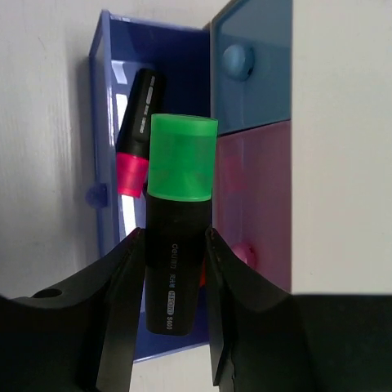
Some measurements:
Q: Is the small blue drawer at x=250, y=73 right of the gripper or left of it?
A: Right.
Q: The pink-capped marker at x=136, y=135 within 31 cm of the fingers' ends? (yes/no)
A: Yes.
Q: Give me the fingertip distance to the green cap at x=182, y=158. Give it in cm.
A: Around 4 cm.
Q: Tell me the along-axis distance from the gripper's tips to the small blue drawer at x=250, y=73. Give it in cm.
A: Around 8 cm.
